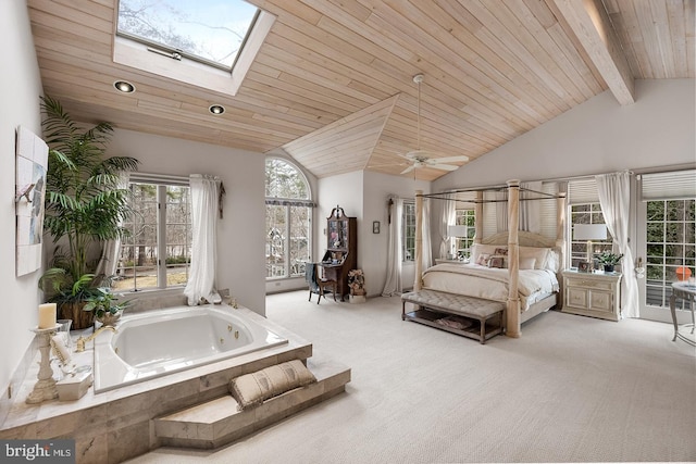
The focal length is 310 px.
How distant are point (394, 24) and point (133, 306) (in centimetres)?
419

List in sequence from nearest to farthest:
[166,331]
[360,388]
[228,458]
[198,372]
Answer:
[228,458], [198,372], [360,388], [166,331]

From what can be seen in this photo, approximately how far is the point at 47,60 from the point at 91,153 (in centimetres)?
91

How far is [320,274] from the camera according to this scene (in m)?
6.66

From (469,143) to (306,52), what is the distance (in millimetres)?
4081

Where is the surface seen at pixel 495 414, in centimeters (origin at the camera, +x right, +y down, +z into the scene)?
(113, 140, 239)

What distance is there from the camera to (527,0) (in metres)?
2.90

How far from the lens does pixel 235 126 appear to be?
389 cm

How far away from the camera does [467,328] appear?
4.15 m

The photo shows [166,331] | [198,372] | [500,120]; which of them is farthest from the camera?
[500,120]

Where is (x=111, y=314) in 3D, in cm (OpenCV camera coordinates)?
(-243, 85, 322)

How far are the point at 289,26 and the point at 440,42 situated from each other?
5.17 feet

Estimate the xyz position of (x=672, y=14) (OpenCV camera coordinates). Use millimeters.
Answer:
(3379, -2264, 3260)

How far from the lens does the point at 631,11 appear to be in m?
3.29

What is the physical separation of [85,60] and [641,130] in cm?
704

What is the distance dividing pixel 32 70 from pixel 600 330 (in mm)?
6718

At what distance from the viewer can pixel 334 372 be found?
2.69 meters

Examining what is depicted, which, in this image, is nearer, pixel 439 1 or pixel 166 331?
pixel 439 1

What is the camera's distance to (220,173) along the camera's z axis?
437cm

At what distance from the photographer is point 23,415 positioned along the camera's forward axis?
5.85ft

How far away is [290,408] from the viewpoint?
238cm

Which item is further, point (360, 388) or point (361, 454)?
point (360, 388)
